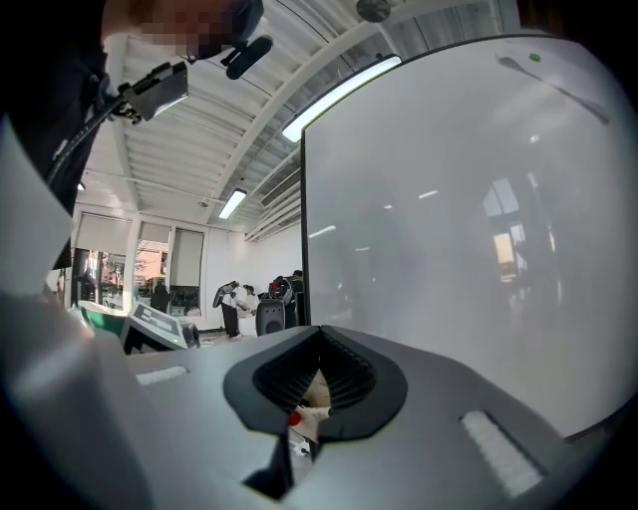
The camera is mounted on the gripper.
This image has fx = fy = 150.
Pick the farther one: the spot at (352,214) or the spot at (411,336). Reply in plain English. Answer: As for the spot at (352,214) and the spot at (411,336), the farther away is the spot at (352,214).
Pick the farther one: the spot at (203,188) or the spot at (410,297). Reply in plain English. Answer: As for the spot at (203,188) and the spot at (410,297), the farther away is the spot at (203,188).
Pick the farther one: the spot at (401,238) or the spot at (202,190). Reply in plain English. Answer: As for the spot at (401,238) and the spot at (202,190), the farther away is the spot at (202,190).
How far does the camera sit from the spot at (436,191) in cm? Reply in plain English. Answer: The range from the camera to the spot at (436,191) is 19.1 cm.
